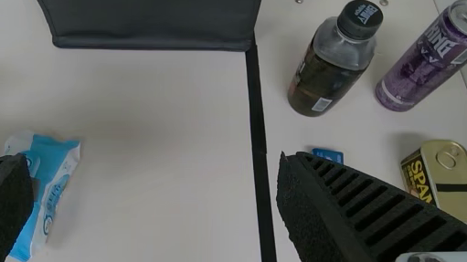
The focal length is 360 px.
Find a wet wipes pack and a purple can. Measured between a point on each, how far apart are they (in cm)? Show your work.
Wet wipes pack: at (53, 159), depth ≈ 41.6 cm
Purple can: at (440, 51), depth ≈ 39.6 cm
Offset in the image plane ≈ 45.4 cm
Depth offset = 41.6 - 39.6 = 2.0 cm
Straight-line distance = √(offset in the image plane² + depth offset²) = √(45.4² + 2.0²) = 45.4 cm
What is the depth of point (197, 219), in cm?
43.5
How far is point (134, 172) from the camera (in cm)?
46.0
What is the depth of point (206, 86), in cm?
51.6
